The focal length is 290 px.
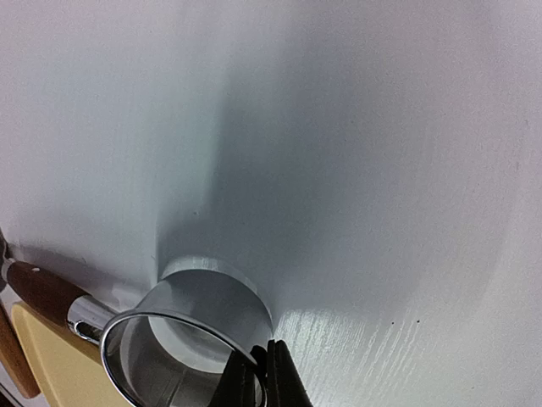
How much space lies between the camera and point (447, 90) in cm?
7.6

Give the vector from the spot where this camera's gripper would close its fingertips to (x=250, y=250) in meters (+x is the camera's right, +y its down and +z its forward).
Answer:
(-0.008, -0.034, 0.012)

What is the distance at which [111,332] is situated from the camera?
0.084 m

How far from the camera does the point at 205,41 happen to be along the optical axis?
0.093 m

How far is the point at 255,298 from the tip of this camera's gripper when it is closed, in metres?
0.022

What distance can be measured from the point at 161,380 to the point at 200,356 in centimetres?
2.4

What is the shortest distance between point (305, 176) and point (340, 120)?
0.071ft

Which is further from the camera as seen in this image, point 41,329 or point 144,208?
point 41,329

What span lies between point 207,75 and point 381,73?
59 millimetres

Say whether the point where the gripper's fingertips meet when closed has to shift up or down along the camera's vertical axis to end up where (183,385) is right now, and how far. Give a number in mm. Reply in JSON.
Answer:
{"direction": "down", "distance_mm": 27}

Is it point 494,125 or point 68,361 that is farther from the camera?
point 68,361

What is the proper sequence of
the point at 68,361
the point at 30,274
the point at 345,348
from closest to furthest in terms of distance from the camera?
1. the point at 345,348
2. the point at 30,274
3. the point at 68,361

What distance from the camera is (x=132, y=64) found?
0.334 ft

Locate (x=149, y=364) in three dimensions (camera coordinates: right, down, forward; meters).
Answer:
(-0.048, 0.067, 0.103)

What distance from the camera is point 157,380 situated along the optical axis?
0.329 ft

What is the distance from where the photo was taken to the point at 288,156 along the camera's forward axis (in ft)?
0.312

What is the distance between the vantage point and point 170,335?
0.119 meters

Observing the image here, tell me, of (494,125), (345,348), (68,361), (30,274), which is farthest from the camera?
(68,361)

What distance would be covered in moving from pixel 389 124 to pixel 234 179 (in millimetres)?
56

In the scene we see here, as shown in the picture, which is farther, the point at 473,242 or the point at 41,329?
the point at 41,329

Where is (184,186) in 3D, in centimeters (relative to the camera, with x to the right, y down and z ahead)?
(-3.0, -0.7, 10.7)

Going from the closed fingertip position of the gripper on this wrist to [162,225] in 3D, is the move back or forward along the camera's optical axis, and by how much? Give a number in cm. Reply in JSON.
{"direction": "forward", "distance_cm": 2.0}

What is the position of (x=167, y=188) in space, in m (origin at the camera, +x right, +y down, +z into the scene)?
(-0.038, -0.006, 0.110)

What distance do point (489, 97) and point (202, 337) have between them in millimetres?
146

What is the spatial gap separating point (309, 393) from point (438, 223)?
0.310ft

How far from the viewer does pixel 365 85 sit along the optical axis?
83 millimetres

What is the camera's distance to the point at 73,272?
140mm
